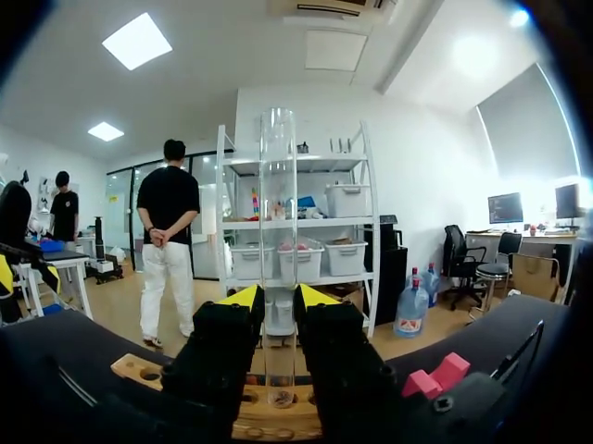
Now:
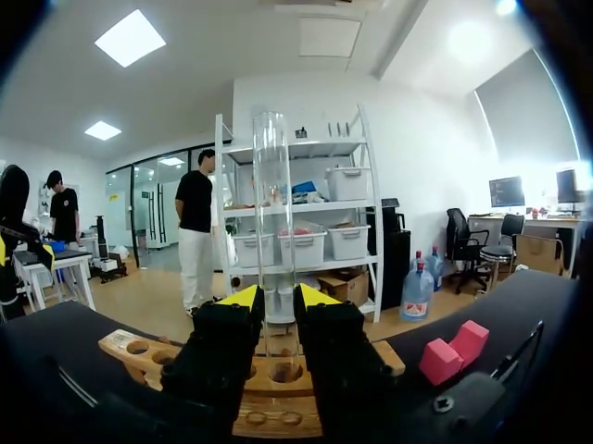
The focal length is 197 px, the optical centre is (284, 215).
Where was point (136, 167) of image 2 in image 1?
[137, 170]
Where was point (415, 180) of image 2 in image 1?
[414, 197]
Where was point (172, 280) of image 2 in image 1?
[168, 285]
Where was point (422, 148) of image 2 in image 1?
[423, 165]
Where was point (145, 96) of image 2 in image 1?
[149, 100]
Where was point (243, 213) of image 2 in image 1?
[241, 225]
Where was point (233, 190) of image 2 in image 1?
[233, 200]
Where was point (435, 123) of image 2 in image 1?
[436, 139]
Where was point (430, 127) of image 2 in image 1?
[431, 143]
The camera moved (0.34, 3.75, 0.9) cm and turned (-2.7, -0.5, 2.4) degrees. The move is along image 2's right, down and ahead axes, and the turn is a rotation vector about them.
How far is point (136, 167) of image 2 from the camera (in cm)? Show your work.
Same point in image 1: (137, 170)
Lens distortion: too large to triangulate
Estimated depth ≈ 340.3 cm
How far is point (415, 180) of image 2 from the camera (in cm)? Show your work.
Same point in image 1: (414, 197)
Lens distortion: too large to triangulate
Estimated depth ≈ 170.8 cm
